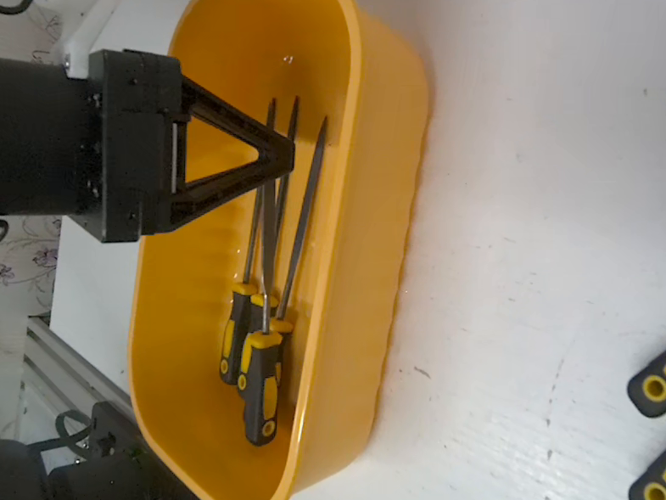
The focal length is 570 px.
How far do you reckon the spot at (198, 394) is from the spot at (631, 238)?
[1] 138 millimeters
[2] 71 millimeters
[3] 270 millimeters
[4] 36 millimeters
[3] 270 millimeters
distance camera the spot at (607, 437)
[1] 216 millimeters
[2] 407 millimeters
[1] 216 millimeters
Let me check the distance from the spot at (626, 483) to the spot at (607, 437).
16 millimeters.
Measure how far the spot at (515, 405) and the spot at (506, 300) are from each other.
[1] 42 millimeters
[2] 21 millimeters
[1] 42 millimeters
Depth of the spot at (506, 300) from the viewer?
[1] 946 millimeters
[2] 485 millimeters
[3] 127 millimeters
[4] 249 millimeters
[4] 249 millimeters
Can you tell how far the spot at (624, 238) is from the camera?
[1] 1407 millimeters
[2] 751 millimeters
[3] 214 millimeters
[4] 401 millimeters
[3] 214 millimeters
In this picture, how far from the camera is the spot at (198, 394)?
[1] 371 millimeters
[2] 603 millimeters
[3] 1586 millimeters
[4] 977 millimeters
[1] 371 millimeters
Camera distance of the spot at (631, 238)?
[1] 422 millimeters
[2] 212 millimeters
[2] 212 millimeters
